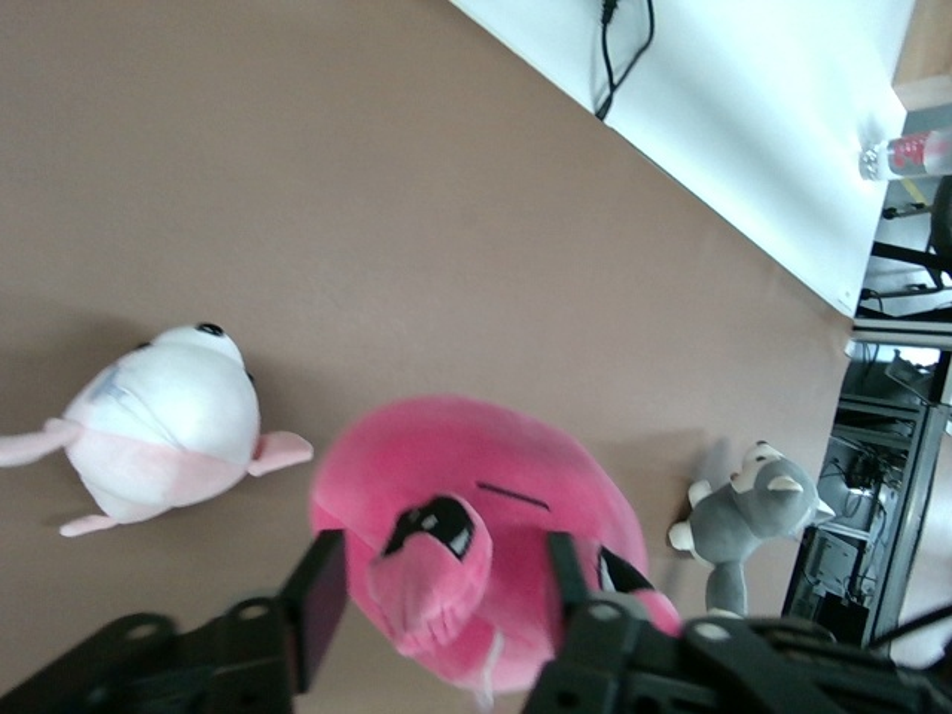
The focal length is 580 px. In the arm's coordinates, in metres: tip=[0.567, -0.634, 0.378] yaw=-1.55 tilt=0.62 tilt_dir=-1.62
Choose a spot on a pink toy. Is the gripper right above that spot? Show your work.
Pink toy: at (448, 490)
Where the gripper would land: (444, 581)
Offset right in the picture ≈ 0.011 m
Offset up in the picture ≈ 0.020 m
Picture right, in the arm's axes = (cos(yaw), sin(yaw)) = (cos(-1.55), sin(-1.55)) = (0.021, -1.000)
Picture up, in the arm's axes = (-sin(yaw), cos(yaw)) = (1.000, 0.021)
Move = offset right · picture right + offset up · picture up = 0.011 · (0.021, -1.000) + 0.020 · (1.000, 0.021) = (0.020, -0.011) m
New position = tip + move = (0.567, -0.634) + (0.020, -0.011) = (0.587, -0.645) m
Length of the move = √(0.020² + (-0.011)²) = 0.023 m
Lined up (within 0.02 m)? 0.023 ≥ 0.02, so no
